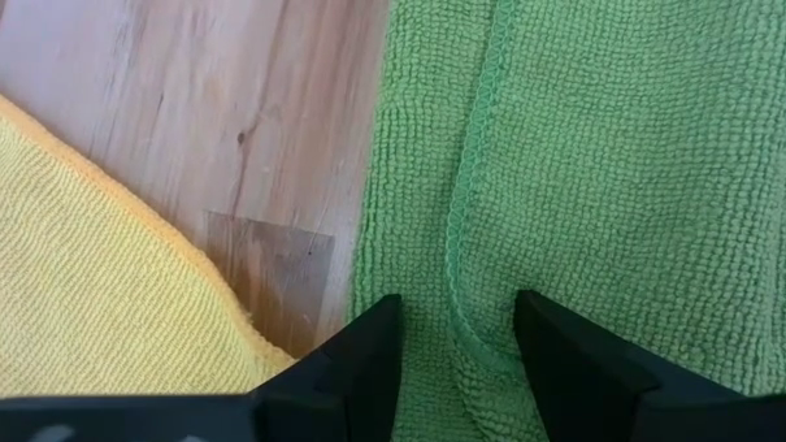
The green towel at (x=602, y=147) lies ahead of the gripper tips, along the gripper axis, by 1 centimetre.
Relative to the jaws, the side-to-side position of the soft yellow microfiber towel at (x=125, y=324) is 9 centimetres to the left.
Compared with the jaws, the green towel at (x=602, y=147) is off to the right.
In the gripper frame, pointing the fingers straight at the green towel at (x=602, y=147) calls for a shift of 4 centimetres to the right and 4 centimetres up.
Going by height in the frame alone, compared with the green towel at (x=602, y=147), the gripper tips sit lower.
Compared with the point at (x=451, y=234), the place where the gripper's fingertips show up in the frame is lower.
